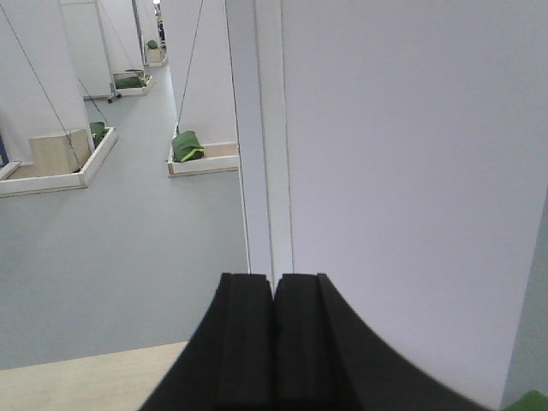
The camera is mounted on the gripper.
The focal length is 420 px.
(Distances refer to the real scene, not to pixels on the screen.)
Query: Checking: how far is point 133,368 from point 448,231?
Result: ~1.04 meters
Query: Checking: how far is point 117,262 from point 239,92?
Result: ~1.55 meters
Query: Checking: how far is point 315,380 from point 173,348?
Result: ~1.38 meters
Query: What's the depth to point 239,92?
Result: ~0.49 meters
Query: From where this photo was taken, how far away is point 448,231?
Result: ~0.63 meters
